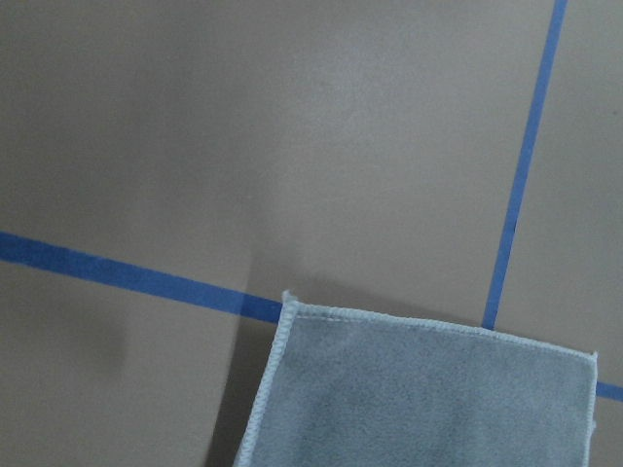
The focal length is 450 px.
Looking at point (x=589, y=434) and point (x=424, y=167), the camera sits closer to point (x=424, y=167).
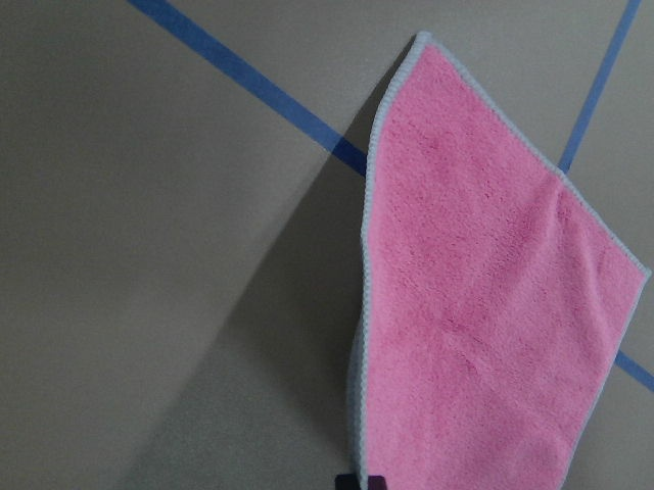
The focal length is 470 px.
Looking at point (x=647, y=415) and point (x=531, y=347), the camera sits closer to point (x=531, y=347).
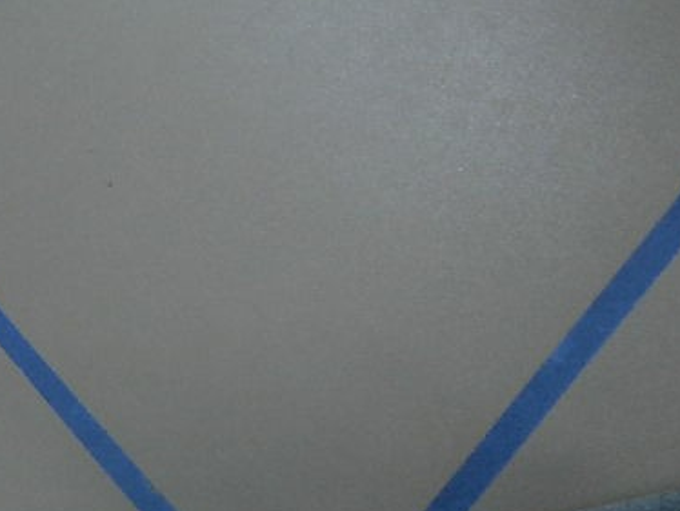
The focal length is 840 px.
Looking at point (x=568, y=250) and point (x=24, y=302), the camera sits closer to point (x=568, y=250).
